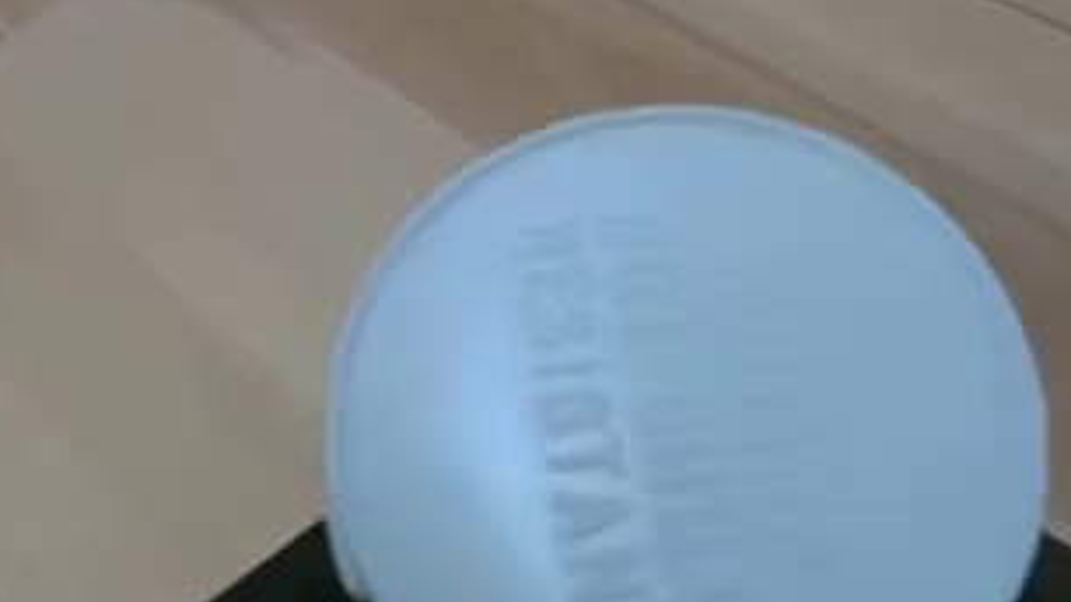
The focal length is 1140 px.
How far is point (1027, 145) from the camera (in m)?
0.156
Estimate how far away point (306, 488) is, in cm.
14.5
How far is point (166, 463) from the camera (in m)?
0.148
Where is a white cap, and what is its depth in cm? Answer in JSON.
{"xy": [694, 414], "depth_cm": 7.1}
